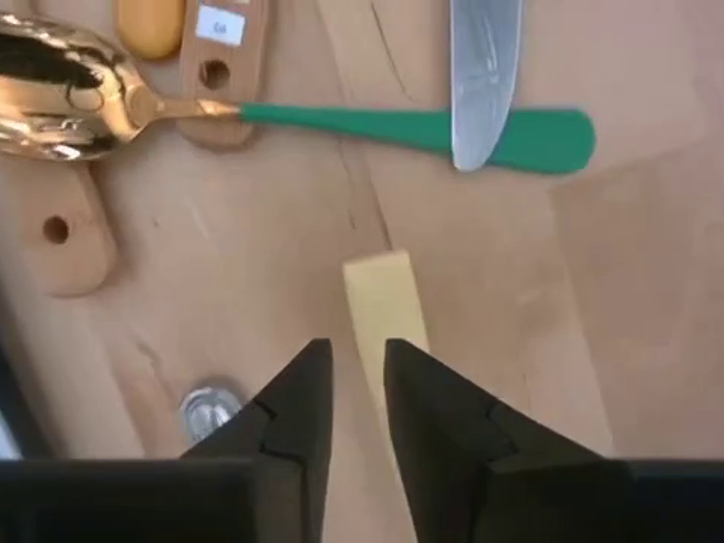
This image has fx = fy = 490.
The gold spoon at (6, 68) and pixel (549, 24) are 13.7 cm apart.
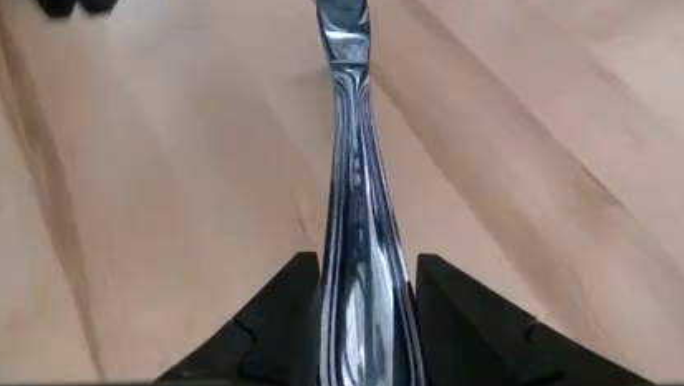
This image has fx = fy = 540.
Pixel (620, 45) and pixel (0, 262) are 26.1 cm apart.
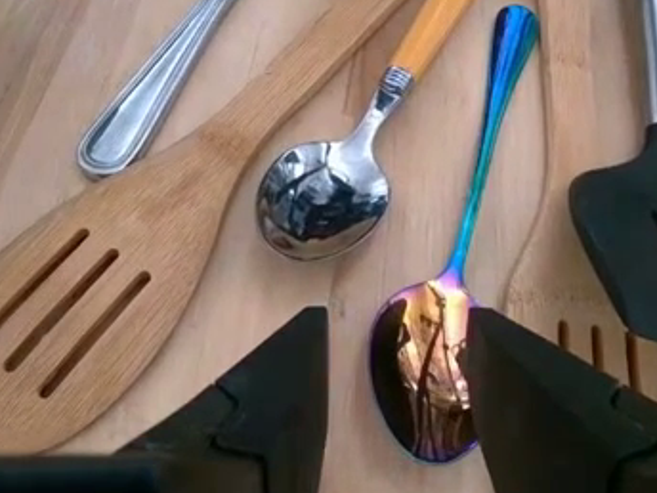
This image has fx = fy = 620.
The wooden slotted spatula at (109, 285) and the silver spoon at (331, 199) are 7.1 cm apart.
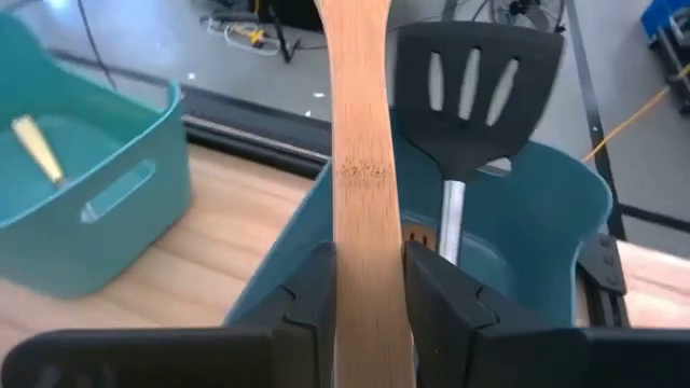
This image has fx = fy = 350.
Pixel (175, 43) and the black slotted spatula at (472, 87) are 234.4 cm apart.
